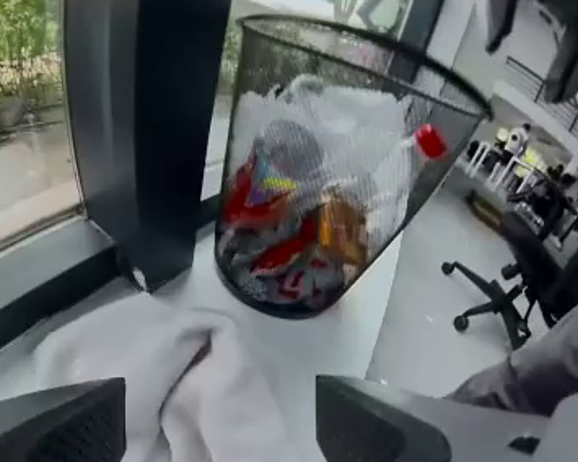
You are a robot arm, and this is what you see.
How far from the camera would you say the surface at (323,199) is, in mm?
Its depth is about 196 millimetres.
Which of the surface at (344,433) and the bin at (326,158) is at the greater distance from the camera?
The bin at (326,158), it's more distant.
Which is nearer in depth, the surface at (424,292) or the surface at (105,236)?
Pretty sure it's the surface at (105,236).
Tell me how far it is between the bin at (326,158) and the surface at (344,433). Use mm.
They're about 168 millimetres apart.
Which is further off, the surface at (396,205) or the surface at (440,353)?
My answer is the surface at (440,353).
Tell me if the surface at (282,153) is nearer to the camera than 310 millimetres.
yes
